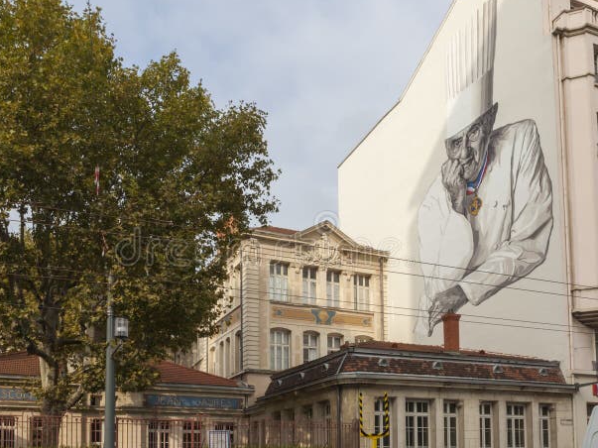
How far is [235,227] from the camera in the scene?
29453 mm

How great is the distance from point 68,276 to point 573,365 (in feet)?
70.3

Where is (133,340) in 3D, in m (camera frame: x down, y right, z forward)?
(3.75, -5.32, 27.13)

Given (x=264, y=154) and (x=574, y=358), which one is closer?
(x=264, y=154)

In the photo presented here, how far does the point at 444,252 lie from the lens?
148 feet

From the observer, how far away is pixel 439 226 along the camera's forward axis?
4603cm

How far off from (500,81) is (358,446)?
21898 mm

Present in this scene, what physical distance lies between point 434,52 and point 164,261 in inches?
1097

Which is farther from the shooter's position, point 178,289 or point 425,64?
point 425,64

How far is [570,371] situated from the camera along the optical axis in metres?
36.0

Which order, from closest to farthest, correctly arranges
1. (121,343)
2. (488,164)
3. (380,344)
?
(121,343) → (380,344) → (488,164)

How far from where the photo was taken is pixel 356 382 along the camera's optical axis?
29.5m

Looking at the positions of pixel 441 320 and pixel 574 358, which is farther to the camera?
pixel 441 320

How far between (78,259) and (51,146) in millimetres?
4307

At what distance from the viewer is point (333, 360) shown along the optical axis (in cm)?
3108

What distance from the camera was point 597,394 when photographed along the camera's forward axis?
35506mm

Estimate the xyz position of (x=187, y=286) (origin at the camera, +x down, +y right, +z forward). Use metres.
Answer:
(1.98, -3.48, 26.56)

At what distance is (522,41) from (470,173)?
6.98 m

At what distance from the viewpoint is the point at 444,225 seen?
45634 millimetres

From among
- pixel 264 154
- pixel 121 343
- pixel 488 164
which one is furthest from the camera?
pixel 488 164

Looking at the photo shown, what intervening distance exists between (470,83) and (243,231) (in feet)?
66.9

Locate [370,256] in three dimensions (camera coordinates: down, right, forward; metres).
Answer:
(1.81, 3.99, 47.80)

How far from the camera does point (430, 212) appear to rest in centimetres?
4694
